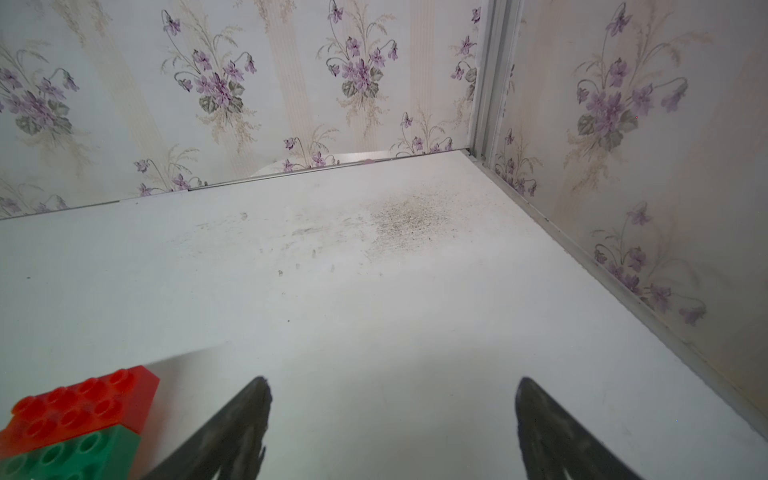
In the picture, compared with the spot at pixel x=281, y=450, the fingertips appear higher.
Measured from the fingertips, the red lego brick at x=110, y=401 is 6.8 inches away.
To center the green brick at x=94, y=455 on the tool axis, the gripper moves 5.9 inches to the left and 2.6 inches down.
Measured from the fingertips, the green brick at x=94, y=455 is 6.4 inches away.
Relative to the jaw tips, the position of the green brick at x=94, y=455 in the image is lower.
